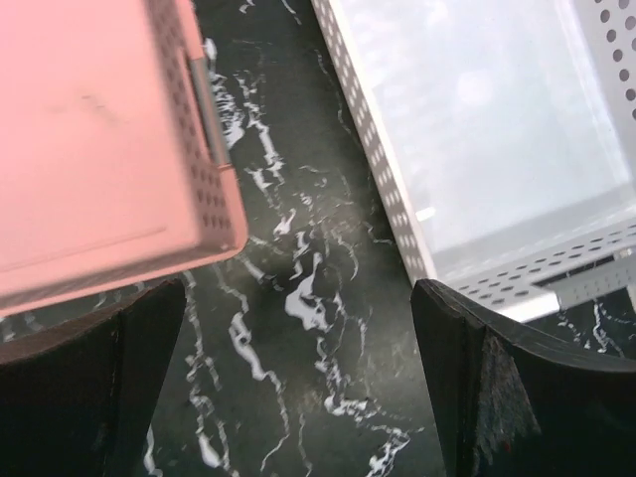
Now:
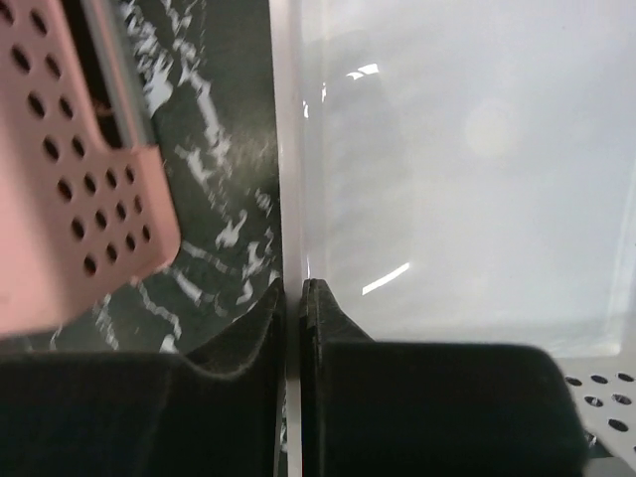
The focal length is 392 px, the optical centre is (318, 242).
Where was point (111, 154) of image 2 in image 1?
[210, 165]
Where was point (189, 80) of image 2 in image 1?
[254, 125]
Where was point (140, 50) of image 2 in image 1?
[223, 109]
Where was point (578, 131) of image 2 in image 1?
[515, 137]
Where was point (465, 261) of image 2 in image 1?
[456, 233]
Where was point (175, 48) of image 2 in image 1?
[245, 106]
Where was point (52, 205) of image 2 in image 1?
[192, 173]
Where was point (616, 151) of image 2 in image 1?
[544, 148]
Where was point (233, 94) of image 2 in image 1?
[283, 132]
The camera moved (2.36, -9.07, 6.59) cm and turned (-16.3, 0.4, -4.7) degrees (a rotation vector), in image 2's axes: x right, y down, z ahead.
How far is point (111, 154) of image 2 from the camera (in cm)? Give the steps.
Same point in image 1: (210, 165)
Lens distortion: small
With the camera's turn undone = (210, 165) rotated by (16.3, -0.4, 4.7) degrees = (207, 28)
Parallax in y = 28 - 154 = -126 px
Pixels from centre = 28 - 242 = -214 px
Depth = (focal length * move down - pixels from centre * move ahead) / parallax = (392 * (-9.07) - (-214) * 6.59) / (-126) = (-3555.44 - (-1410.26)) / (-126) = -2145.18 / (-126) = 17.0 cm
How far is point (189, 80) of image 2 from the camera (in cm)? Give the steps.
Same point in image 1: (254, 125)
Lens distortion: small
With the camera's turn undone = (254, 125) rotated by (16.3, -0.4, 4.7) degrees = (258, -18)
Parallax in y = -18 - 80 = -98 px
Pixels from centre = -18 - 242 = -260 px
Depth = (focal length * move down - pixels from centre * move ahead) / parallax = (392 * (-9.07) - (-260) * 6.59) / (-98) = (-3555.44 - (-1713.4)) / (-98) = -1842.04 / (-98) = 18.8 cm
